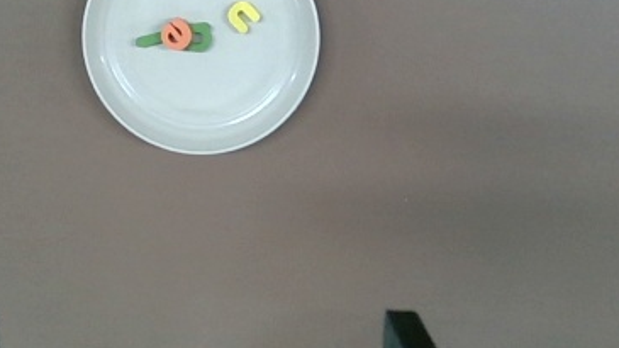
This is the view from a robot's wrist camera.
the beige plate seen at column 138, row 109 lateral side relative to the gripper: left
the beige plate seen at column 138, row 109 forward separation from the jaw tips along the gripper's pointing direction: 41.6 cm
